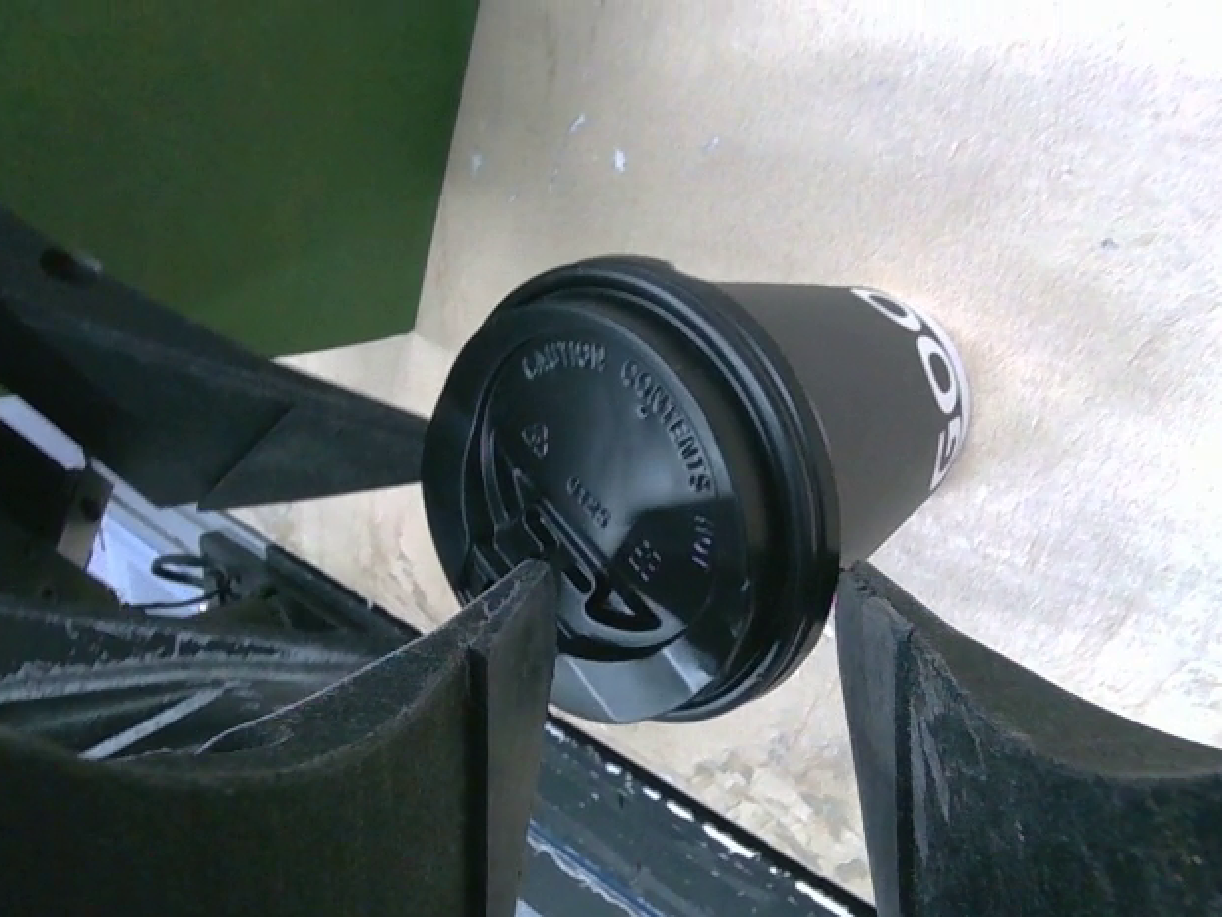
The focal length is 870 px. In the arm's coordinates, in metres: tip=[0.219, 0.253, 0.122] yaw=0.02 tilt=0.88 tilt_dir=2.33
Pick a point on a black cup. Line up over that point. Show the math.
Black cup: at (697, 431)
Going straight down, the gripper lands at: (695, 578)
Error right in the image ≈ 0.003 m
Error up in the image ≈ 0.027 m
Image right, in the arm's axes = (cos(yaw), sin(yaw)) = (cos(0.02), sin(0.02)) = (1.000, 0.020)
Image up, in the arm's axes = (-sin(yaw), cos(yaw)) = (-0.020, 1.000)
Move = error right * image right + error up * image up = 0.003 * (1.000, 0.020) + 0.027 * (-0.020, 1.000) = (0.002, 0.027) m
Target = tip + move = (0.219, 0.253) + (0.002, 0.027) = (0.221, 0.280) m
Distance to move = sqrt(0.002^2 + 0.027^2) = 0.027 m
Already lined up (within 0.02 m)? 0.027 >= 0.02, so no
